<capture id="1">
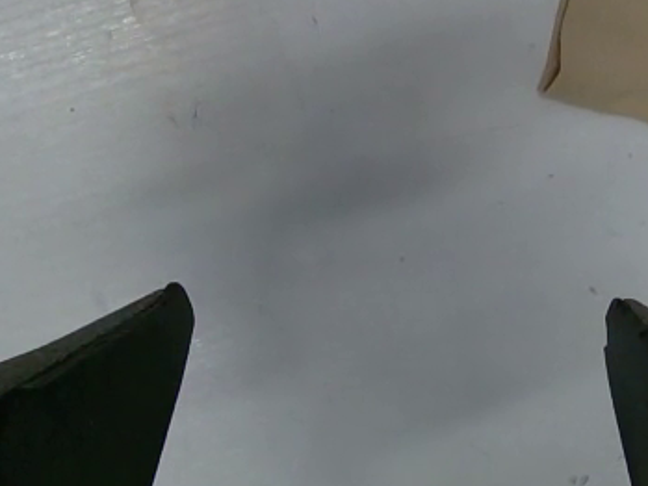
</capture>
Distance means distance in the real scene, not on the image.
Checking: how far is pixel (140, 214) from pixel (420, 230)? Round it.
The segment joining pixel (140, 214) and pixel (420, 230) has a length of 4 inches.

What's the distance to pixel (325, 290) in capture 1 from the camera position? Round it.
The distance from the camera to pixel (325, 290) in capture 1 is 10 inches.

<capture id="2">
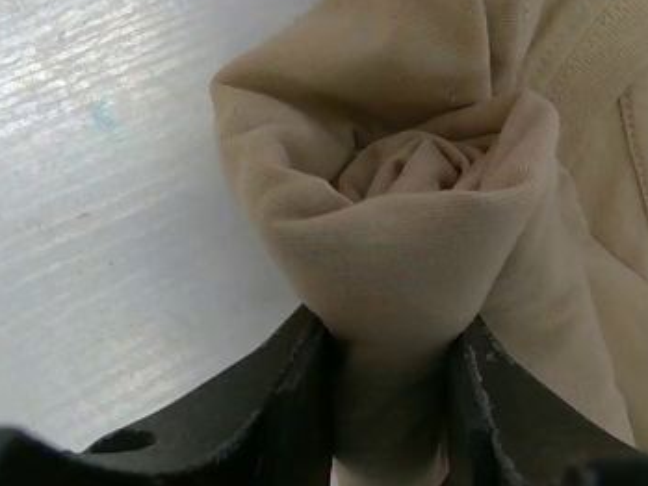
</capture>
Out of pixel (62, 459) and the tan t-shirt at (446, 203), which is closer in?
Of pixel (62, 459) and the tan t-shirt at (446, 203), the one in front from the camera's view is pixel (62, 459).

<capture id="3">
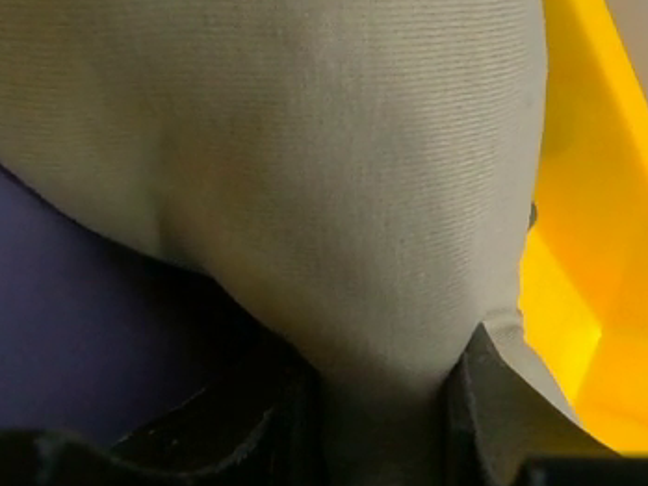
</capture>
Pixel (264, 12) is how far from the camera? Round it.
Pixel (264, 12) lies at roughly 3 inches from the camera.

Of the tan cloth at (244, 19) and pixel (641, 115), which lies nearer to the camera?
Checking the tan cloth at (244, 19) against pixel (641, 115), the one with less depth is the tan cloth at (244, 19).

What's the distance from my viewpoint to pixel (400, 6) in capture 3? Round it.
Pixel (400, 6) in capture 3 has a depth from the camera of 3 inches.

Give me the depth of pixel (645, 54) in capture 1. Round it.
The camera depth at pixel (645, 54) in capture 1 is 10 inches.

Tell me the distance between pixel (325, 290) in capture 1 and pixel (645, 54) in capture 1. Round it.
The distance separating pixel (325, 290) in capture 1 and pixel (645, 54) in capture 1 is roughly 6 inches.

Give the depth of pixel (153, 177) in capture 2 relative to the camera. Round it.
The camera sees pixel (153, 177) in capture 2 at a depth of 7 inches.

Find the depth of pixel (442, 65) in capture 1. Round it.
Relative to the camera, pixel (442, 65) in capture 1 sits at a depth of 10 inches.

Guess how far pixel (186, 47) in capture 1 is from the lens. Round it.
Looking through the camera, pixel (186, 47) in capture 1 is about 10 inches away.

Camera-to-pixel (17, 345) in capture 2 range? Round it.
Relative to the camera, pixel (17, 345) in capture 2 sits at a depth of 7 inches.

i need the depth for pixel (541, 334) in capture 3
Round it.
The distance from the camera to pixel (541, 334) in capture 3 is 11 inches.

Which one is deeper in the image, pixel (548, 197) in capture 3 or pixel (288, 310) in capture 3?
Ranking pixel (288, 310) in capture 3 and pixel (548, 197) in capture 3 by depth, the farther comes out as pixel (548, 197) in capture 3.

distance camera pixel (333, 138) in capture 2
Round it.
As far as I can tell, pixel (333, 138) in capture 2 is 6 inches from the camera.

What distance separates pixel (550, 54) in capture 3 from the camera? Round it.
Pixel (550, 54) in capture 3 has a depth from the camera of 7 inches.

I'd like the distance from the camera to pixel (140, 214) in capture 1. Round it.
The camera is separated from pixel (140, 214) in capture 1 by 10 inches.

